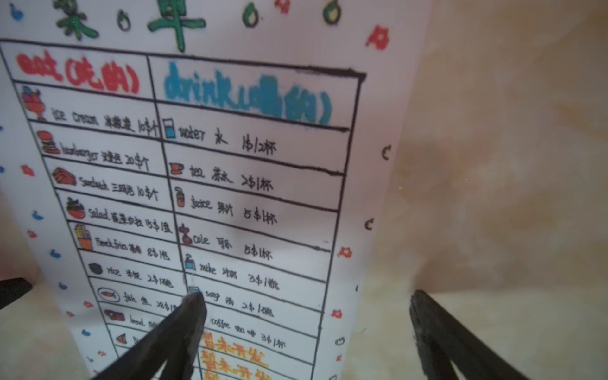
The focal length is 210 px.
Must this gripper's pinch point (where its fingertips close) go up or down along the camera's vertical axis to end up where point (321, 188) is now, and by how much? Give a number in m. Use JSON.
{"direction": "up", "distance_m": 0.049}

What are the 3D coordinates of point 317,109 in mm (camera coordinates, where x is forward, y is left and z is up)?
(80, -4, 26)

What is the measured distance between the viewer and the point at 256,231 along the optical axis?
0.104 meters

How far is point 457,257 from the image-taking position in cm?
9.4

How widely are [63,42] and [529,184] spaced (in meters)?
0.187

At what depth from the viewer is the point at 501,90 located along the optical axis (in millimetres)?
70

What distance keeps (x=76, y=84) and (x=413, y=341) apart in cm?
19.8

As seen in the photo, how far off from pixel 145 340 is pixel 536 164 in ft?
0.478

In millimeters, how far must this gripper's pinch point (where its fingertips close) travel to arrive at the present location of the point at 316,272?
16

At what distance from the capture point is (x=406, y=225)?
0.092 meters

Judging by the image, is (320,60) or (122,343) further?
(122,343)

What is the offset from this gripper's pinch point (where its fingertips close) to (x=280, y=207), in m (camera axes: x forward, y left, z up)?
(0.003, 0.012, 0.040)

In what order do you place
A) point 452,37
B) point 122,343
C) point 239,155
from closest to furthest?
1. point 452,37
2. point 239,155
3. point 122,343

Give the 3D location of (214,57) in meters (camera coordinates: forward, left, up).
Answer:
(0.079, 0.034, 0.043)

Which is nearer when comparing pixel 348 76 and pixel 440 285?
pixel 348 76

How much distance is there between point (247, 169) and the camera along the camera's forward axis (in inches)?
3.66

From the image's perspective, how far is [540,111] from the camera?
7.0cm

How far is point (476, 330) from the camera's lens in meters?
0.106

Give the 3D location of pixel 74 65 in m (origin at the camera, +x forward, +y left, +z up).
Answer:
(0.087, 0.095, 0.045)

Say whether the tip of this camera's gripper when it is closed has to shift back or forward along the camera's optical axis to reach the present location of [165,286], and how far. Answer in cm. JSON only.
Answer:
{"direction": "forward", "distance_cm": 3.2}

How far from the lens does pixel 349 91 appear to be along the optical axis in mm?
76

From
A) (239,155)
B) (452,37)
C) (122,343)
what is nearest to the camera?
(452,37)

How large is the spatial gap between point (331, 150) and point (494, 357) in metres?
0.078

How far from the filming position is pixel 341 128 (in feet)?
0.266

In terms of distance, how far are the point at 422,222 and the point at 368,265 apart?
31 millimetres

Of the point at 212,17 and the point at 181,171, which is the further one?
the point at 181,171

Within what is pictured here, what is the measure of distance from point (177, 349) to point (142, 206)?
65 mm
